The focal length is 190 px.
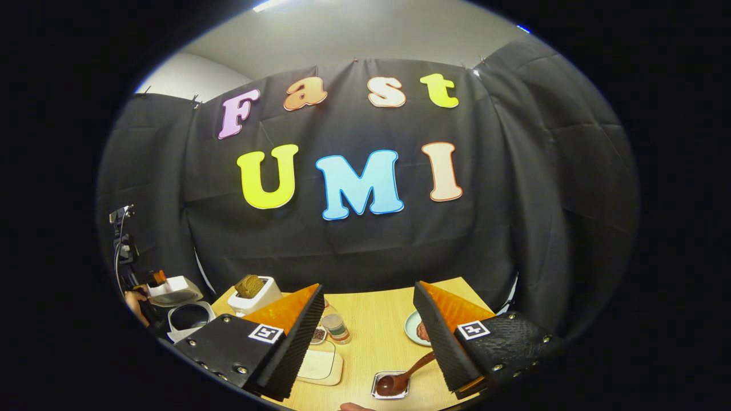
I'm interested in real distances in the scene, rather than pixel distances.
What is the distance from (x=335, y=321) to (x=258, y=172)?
0.770 meters

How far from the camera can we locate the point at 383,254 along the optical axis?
30.60 inches

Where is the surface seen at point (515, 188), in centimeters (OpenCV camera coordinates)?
(70.9, -11.4, 65.8)

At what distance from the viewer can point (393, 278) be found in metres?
0.782

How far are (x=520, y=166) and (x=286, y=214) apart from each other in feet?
3.731

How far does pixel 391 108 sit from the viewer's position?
74.6cm

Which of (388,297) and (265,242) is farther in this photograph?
(265,242)

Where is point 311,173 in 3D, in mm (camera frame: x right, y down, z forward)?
(-243, -179, 766)

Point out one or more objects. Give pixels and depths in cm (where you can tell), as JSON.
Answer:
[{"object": "rice cooker", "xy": [185, 317]}, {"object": "wooden table", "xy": [377, 337], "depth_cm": 42.1}, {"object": "dark wooden spoon", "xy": [402, 378]}, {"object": "small jar", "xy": [334, 328], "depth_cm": 37.6}, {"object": "white rectangular container", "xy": [319, 365]}, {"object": "bread slice", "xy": [254, 292], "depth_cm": 46.4}]

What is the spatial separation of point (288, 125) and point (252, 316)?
91.6cm

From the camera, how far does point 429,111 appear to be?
0.745 metres

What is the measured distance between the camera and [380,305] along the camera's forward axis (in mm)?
585

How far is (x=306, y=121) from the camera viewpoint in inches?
29.51

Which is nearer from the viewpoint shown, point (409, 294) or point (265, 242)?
point (409, 294)

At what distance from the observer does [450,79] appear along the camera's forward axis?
0.730 meters

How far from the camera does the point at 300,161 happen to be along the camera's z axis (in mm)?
763

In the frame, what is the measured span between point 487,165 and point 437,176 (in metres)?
0.281
